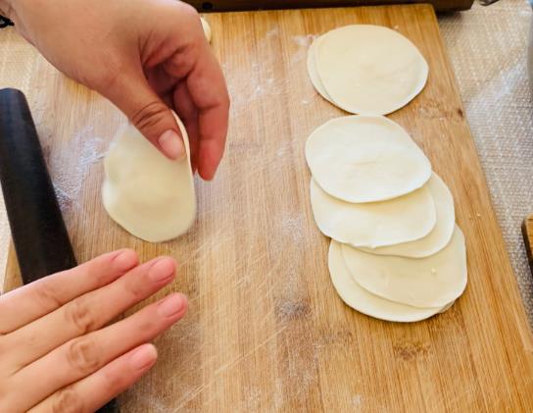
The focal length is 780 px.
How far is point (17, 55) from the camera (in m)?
0.605
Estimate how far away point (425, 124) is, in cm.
53.9
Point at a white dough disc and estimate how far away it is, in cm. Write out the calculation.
Position in the image: (365, 159)
Opposite edges: (306, 149), (430, 170)
Size in the image = sqrt((430 - 306)^2 + (170 - 149)^2) = 126 px
Physical size ≈ 8.3 cm
Depth = focal length * physical size / size in the image = 780 * 8.3 / 126 = 51.4 cm
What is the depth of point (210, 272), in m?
0.485
